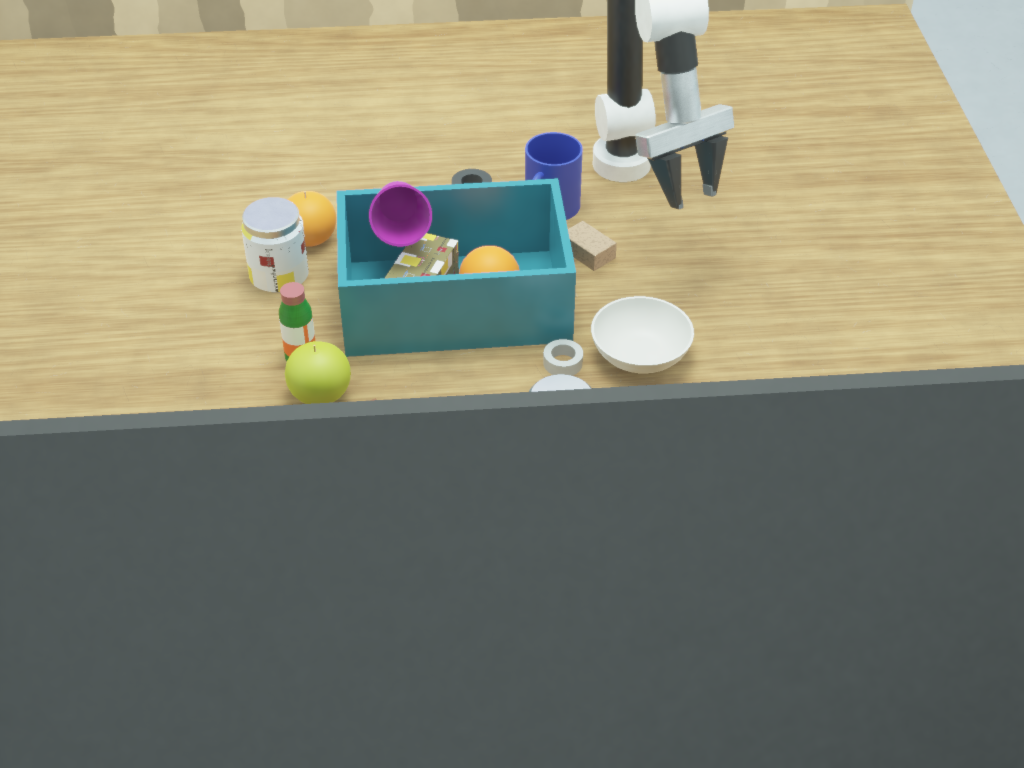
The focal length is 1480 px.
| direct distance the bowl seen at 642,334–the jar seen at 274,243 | 0.50 meters. |
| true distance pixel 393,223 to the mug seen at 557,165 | 0.25 meters. |
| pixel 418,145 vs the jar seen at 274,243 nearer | The jar seen at 274,243. |
